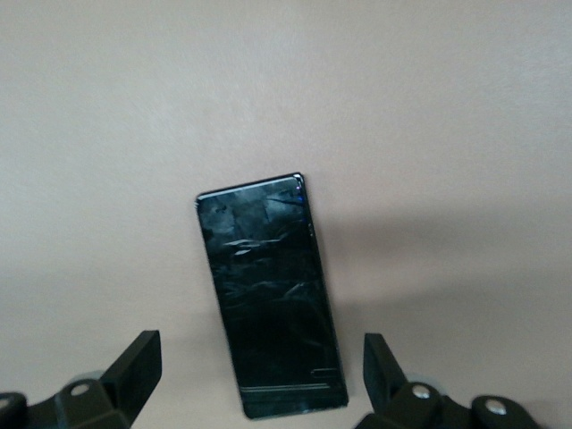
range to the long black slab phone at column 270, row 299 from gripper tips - 64 mm
